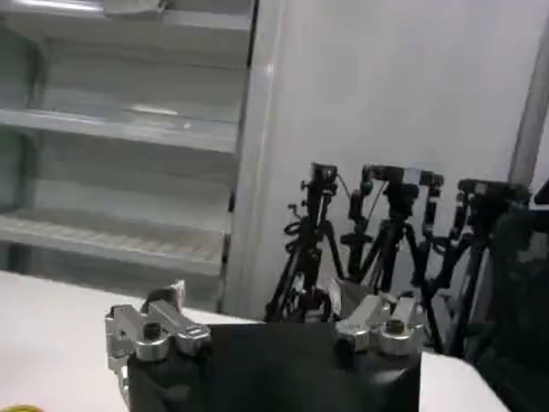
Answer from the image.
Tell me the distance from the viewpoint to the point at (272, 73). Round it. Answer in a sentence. Looking through the camera, the point at (272, 73) is about 150 cm away.
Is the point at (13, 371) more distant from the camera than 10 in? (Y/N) Y
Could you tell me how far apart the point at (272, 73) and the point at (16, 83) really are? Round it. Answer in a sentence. A straight line from the point at (272, 73) to the point at (16, 83) would be 99 cm long.
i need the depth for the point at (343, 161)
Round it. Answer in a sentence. The z-distance from the camera to the point at (343, 161) is 160 cm.
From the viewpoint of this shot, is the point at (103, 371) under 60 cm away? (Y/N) Y
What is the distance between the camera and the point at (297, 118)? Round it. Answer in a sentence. From the lens, the point at (297, 118) is about 158 cm away.
